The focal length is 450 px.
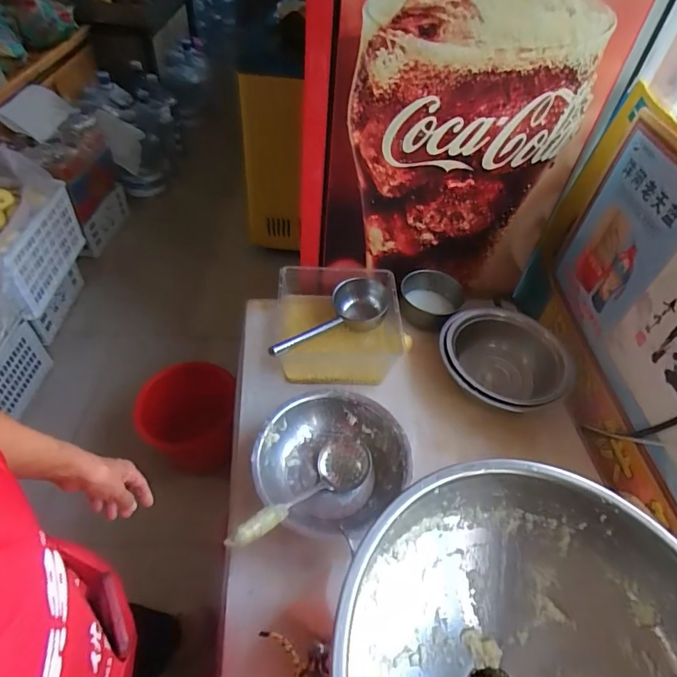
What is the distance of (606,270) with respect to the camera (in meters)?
1.08

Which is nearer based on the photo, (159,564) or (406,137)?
(406,137)

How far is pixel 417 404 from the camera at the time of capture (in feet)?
3.84

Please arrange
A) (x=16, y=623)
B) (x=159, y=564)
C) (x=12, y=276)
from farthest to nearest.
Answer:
(x=12, y=276) → (x=159, y=564) → (x=16, y=623)

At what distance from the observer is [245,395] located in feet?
3.51

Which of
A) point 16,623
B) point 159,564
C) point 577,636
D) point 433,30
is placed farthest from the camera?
point 159,564

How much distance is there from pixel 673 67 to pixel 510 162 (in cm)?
54.8

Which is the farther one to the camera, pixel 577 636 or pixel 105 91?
pixel 105 91

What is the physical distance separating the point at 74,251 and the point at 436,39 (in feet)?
5.39

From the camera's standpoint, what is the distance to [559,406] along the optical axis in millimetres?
1052

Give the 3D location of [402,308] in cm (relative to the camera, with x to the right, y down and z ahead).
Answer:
(17.8, -8.7, 125.0)

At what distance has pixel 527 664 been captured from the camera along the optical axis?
14.05 inches

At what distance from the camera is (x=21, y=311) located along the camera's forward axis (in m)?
1.55

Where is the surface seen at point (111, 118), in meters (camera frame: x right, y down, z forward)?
(-1.091, -1.064, 2.148)

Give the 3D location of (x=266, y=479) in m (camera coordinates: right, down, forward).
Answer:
(-0.145, 0.283, 0.928)

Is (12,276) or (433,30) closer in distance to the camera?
(433,30)

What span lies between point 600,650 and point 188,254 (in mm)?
2227

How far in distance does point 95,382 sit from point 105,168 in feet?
2.96

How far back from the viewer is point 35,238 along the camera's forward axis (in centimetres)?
158.1

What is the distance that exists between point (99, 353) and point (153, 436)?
72.1cm

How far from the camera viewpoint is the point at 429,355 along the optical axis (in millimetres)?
1215

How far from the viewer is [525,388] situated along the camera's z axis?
1.20 meters

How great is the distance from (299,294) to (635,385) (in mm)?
820
